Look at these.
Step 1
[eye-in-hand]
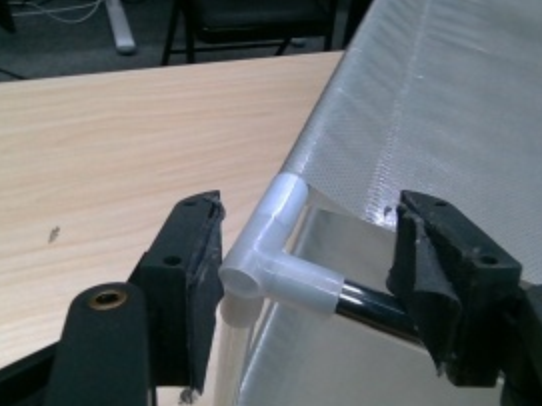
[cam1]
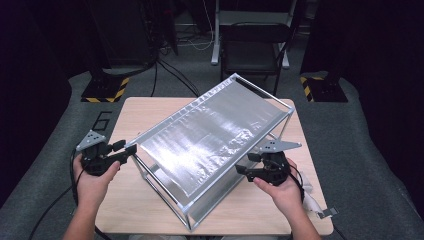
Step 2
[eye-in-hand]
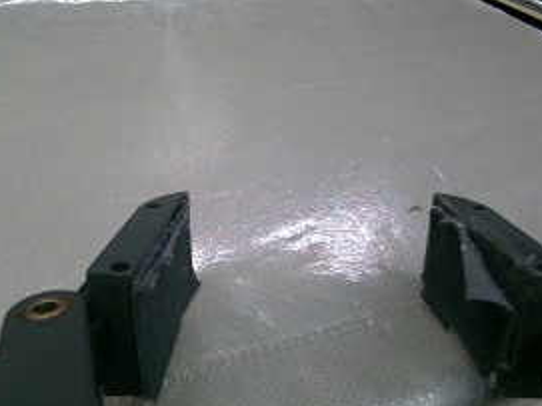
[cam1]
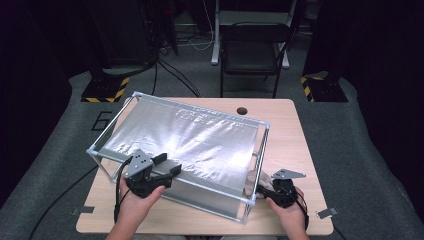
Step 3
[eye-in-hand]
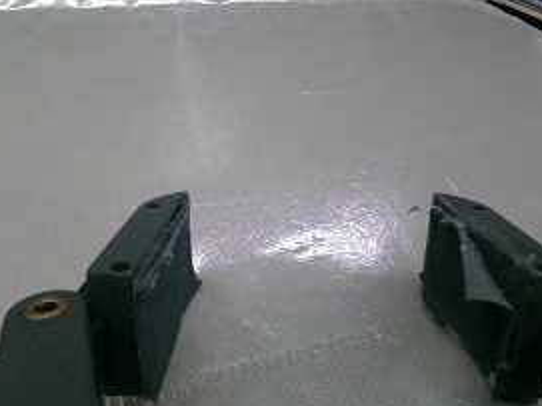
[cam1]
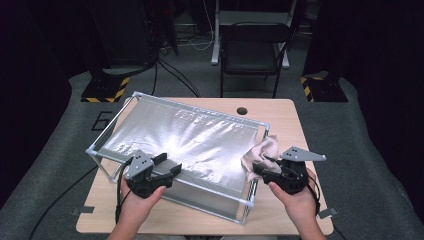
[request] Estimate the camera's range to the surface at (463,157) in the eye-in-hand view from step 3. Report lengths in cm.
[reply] 20.4 centimeters
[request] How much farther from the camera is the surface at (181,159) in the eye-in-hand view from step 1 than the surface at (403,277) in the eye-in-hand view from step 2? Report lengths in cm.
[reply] 27.5 centimeters
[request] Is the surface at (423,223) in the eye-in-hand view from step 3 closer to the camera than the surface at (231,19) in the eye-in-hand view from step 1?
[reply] Yes
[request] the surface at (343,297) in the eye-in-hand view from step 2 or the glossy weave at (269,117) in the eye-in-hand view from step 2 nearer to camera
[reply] The surface at (343,297) in the eye-in-hand view from step 2
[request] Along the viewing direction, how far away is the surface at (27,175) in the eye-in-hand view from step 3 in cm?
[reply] 18.1 centimeters
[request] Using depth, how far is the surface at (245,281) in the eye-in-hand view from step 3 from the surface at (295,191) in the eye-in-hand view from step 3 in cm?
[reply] 5.9 centimeters
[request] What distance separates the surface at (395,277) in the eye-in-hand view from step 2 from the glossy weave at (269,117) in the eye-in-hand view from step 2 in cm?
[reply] 11.4 centimeters
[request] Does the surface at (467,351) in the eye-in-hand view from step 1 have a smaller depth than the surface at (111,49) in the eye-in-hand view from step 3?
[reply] Yes
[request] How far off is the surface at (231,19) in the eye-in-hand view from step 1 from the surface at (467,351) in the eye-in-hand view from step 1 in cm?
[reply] 118.5 centimeters
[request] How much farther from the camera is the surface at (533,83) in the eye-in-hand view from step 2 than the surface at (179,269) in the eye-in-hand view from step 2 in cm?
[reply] 17.5 centimeters
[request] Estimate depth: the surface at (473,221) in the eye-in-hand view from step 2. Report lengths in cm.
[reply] 8.9 centimeters
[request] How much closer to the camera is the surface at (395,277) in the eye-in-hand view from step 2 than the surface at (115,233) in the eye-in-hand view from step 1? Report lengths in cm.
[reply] 20.6 centimeters
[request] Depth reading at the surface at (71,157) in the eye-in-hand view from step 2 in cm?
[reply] 18.2 centimeters
